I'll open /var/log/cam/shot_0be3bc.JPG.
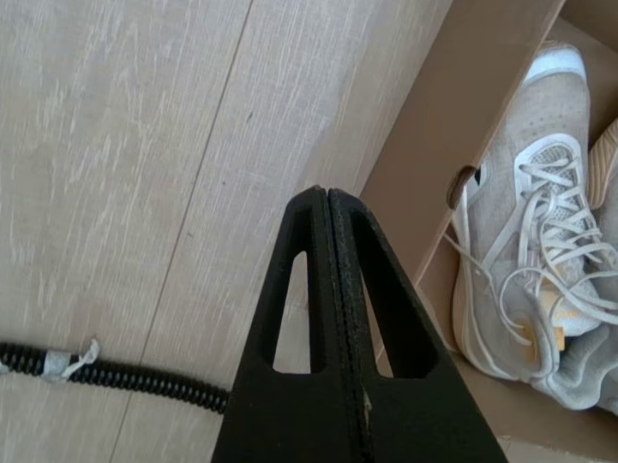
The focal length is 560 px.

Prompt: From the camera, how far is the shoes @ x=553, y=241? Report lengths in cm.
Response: 43.1

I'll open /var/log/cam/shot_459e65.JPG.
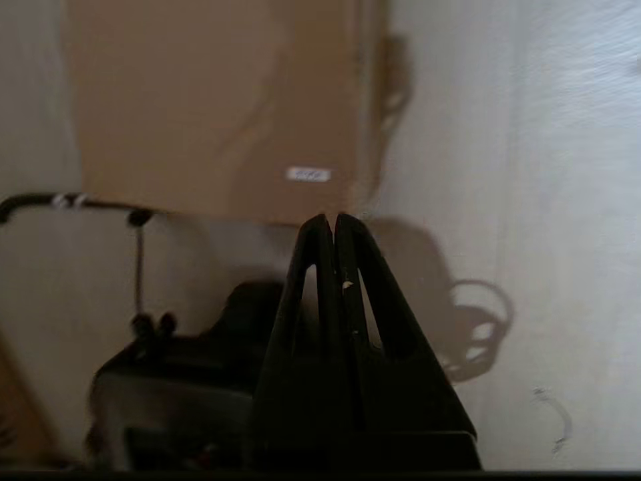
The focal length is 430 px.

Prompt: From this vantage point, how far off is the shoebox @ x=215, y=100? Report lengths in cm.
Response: 41.4

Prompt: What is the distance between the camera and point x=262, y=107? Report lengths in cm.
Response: 40.1

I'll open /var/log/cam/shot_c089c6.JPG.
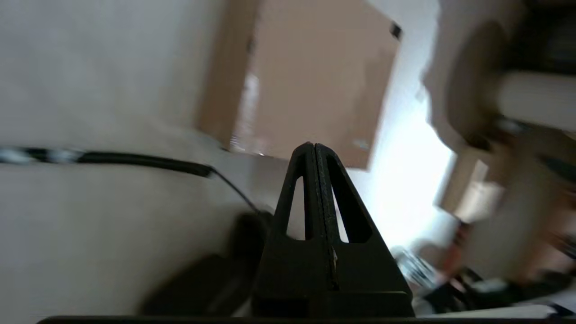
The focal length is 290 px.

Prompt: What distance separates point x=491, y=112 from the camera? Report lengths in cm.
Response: 127.8

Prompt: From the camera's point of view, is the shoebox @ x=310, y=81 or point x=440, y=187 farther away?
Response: point x=440, y=187

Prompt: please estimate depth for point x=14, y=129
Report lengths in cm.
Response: 43.0

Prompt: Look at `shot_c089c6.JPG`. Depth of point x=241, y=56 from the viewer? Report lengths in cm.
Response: 46.8

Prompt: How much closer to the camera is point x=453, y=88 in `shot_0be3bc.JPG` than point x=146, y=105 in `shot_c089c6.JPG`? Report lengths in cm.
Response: 12.3

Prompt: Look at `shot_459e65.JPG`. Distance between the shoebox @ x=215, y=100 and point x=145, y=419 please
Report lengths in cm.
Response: 38.4

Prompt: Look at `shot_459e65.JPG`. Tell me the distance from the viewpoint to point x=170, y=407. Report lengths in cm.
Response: 48.9

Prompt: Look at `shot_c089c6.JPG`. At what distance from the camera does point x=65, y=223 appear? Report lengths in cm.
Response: 50.1

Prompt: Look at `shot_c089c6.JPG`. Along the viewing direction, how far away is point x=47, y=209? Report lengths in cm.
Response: 48.2

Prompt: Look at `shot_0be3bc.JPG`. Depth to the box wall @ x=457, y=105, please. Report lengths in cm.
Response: 37.7

